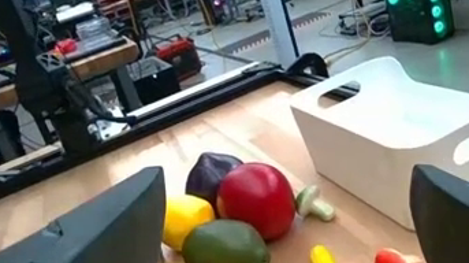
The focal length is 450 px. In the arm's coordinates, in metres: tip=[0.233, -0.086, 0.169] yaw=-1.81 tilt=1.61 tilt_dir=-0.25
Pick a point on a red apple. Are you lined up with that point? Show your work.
Red apple: at (255, 199)
Spot straight below the gripper: below the picture
Error right in the picture ≈ -0.042 m
Error up in the picture ≈ 0.236 m
Picture right, in the arm's axes = (cos(yaw), sin(yaw)) = (cos(-1.81), sin(-1.81)) = (-0.237, -0.972)
Picture up, in the arm's axes = (-sin(yaw), cos(yaw)) = (0.972, -0.237)
Move = error right × picture right + error up × picture up = -0.042 × (-0.237, -0.972) + 0.236 × (0.972, -0.237) = (0.239, -0.015) m
New position = tip + move = (0.233, -0.086) + (0.239, -0.015) = (0.472, -0.101) m
Distance to move = √(0.239² + (-0.015)²) = 0.239 m
Lined up (within 0.02 m)? 0.239 ≥ 0.02, so no
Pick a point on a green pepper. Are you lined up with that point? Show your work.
Green pepper: at (226, 251)
Spot straight below the gripper: below the picture
Error right in the picture ≈ -0.067 m
Error up in the picture ≈ 0.186 m
Picture right, in the arm's axes = (cos(yaw), sin(yaw)) = (cos(-1.81), sin(-1.81)) = (-0.237, -0.972)
Picture up, in the arm's axes = (-sin(yaw), cos(yaw)) = (0.972, -0.237)
Move = error right × picture right + error up × picture up = -0.067 × (-0.237, -0.972) + 0.186 × (0.972, -0.237) = (0.197, 0.021) m
New position = tip + move = (0.233, -0.086) + (0.197, 0.021) = (0.430, -0.065) m
Distance to move = √(0.197² + 0.021²) = 0.198 m
Lined up (within 0.02 m)? 0.198 ≥ 0.02, so no
